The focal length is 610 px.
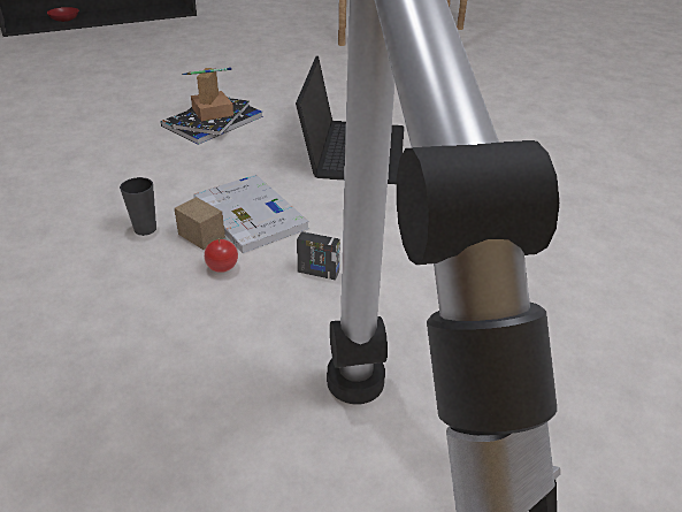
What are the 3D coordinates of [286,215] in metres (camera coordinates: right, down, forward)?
(-0.121, -0.090, 1.375)

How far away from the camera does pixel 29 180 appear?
4.951ft

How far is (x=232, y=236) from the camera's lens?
1.31 m

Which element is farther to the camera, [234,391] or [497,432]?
[234,391]

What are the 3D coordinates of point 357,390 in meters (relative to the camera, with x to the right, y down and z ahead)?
(0.025, 0.211, 0.967)

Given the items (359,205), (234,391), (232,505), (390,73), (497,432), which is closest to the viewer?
(497,432)

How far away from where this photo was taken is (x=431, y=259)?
1.211 feet

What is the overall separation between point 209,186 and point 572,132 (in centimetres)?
104.8

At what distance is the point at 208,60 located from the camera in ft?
7.17

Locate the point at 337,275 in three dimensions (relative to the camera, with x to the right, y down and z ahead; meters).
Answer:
(-0.007, 0.040, 1.242)

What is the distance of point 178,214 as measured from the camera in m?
1.30

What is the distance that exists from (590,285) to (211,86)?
1.12 metres

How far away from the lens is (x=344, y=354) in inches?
36.51

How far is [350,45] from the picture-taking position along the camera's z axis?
2.230ft

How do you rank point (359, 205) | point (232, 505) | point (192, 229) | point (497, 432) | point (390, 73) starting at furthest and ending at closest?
point (192, 229) > point (232, 505) > point (359, 205) > point (390, 73) > point (497, 432)

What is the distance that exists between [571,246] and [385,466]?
2.298 ft

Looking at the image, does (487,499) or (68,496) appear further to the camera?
(68,496)

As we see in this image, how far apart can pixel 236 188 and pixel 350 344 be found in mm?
667

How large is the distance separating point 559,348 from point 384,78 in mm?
645

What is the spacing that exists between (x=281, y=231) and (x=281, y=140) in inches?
18.21

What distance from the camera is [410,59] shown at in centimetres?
43.8

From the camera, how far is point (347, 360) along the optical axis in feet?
3.06

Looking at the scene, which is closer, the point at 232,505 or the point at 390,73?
the point at 390,73
